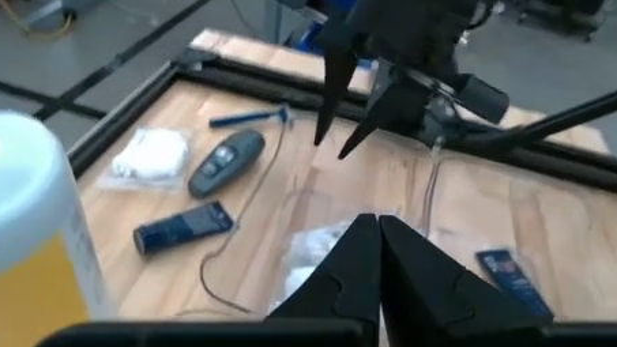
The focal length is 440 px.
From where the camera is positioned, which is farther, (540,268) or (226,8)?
(226,8)

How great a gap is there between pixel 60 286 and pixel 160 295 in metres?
0.172

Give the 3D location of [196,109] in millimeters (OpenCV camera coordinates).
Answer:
(-163, -95, 660)

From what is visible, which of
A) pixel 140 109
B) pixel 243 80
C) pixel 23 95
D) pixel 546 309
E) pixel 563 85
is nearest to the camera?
pixel 546 309

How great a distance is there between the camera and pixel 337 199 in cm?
55.9

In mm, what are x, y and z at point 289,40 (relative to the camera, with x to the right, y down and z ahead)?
(-112, -818, 2690)

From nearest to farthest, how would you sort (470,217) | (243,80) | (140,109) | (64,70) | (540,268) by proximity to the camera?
(540,268) < (470,217) < (140,109) < (243,80) < (64,70)

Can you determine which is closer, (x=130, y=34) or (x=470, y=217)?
(x=470, y=217)

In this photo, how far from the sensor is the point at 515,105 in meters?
2.542

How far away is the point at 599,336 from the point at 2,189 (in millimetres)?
266

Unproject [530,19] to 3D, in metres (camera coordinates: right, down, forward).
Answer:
(1.935, -1.342, 3.661)

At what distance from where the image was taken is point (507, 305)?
62 millimetres

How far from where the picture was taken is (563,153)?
2.205 ft

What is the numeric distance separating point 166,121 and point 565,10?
3.988 metres

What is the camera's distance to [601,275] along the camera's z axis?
518 millimetres

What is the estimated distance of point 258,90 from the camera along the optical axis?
2.282ft

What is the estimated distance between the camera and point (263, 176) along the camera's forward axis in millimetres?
571

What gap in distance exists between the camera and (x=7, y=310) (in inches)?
9.68

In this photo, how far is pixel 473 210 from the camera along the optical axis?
575mm

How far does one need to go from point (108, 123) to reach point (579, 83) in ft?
10.403

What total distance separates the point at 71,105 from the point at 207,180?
176.7 cm

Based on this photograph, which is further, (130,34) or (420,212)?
(130,34)
